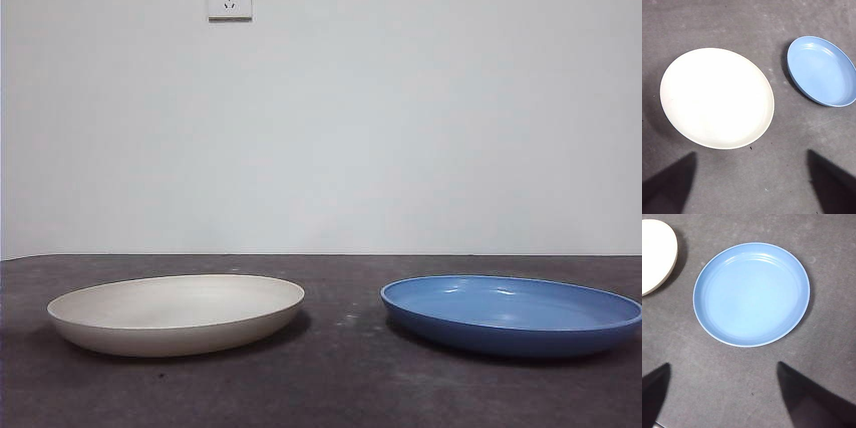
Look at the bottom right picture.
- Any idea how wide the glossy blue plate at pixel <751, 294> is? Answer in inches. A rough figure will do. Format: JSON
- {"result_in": 8}
